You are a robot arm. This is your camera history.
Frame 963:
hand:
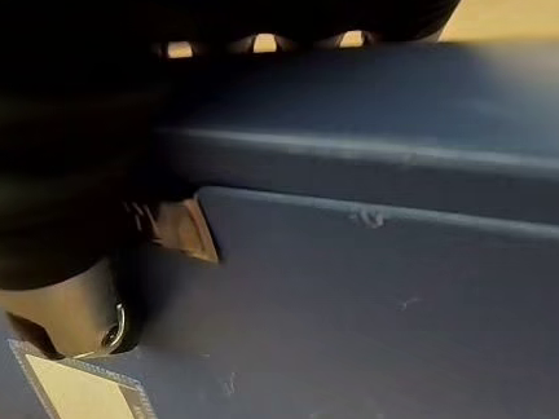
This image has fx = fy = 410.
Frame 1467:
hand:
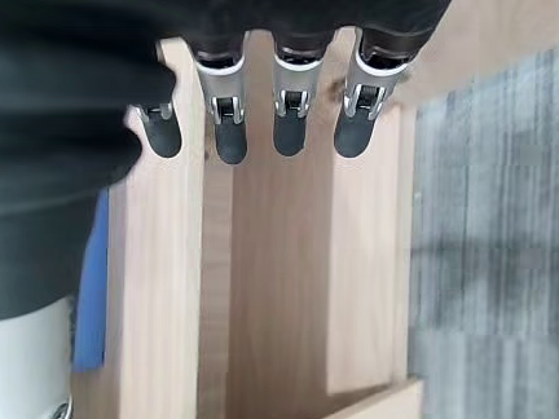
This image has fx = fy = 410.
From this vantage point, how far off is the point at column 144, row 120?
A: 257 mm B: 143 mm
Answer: B
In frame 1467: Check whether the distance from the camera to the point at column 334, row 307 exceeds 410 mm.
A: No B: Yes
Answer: B
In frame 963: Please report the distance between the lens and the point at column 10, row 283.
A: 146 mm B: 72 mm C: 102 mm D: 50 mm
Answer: B
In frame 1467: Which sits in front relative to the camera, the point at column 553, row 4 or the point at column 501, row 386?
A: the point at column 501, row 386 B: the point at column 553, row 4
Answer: B
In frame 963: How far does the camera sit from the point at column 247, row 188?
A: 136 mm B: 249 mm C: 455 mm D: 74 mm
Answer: D
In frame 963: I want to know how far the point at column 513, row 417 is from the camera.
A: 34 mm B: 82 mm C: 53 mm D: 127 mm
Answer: B
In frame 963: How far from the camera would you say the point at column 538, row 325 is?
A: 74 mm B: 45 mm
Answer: A
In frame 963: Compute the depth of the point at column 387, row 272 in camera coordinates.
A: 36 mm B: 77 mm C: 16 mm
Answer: B
